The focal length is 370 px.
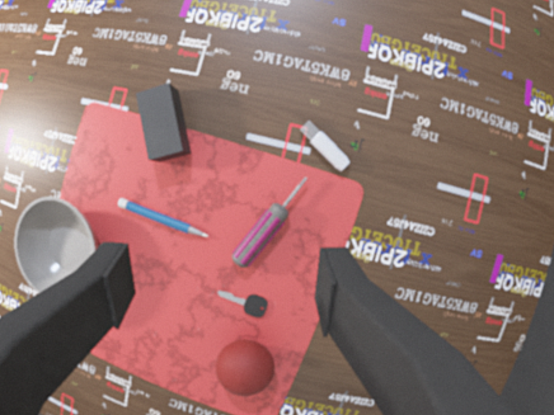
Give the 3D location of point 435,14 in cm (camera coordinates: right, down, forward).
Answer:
(17.2, -20.0, 32.8)

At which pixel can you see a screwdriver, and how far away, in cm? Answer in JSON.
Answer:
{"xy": [263, 231], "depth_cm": 32.9}

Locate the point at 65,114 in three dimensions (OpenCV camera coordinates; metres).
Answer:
(-0.238, -0.102, 0.356)

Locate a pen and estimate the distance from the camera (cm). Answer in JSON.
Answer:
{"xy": [159, 217], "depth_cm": 34.4}

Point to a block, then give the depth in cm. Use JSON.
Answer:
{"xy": [163, 123], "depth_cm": 31.9}

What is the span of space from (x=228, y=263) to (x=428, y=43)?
30.2 cm

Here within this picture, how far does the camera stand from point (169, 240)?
35.5 cm

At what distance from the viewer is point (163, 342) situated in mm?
361

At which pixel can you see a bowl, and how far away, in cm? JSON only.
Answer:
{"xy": [52, 241], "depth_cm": 35.9}

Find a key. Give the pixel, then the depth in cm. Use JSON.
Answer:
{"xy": [249, 303], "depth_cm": 35.0}

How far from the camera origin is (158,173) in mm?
352

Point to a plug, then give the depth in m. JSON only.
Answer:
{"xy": [325, 146], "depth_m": 0.330}

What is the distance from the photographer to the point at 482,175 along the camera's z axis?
13.16 inches

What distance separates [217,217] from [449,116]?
0.825 feet

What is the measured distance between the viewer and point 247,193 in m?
0.348

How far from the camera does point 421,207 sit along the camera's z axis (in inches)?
13.37

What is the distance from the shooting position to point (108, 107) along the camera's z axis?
352 millimetres

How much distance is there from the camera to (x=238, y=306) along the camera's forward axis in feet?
1.161
